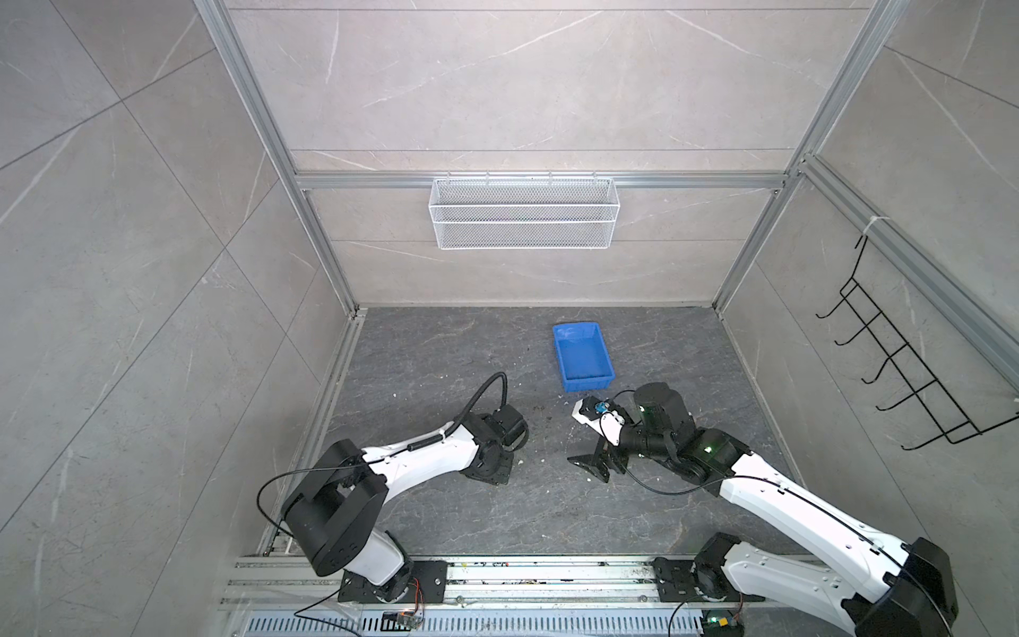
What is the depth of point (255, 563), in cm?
78.6
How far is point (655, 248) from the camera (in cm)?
110.7
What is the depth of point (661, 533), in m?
0.812
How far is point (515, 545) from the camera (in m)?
0.796
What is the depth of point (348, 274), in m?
1.190
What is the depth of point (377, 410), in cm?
99.9
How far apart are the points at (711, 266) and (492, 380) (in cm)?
83.4
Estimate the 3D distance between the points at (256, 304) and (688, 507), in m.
1.045
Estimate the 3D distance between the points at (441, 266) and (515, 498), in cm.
68.4
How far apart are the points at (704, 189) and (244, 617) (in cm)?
135.0
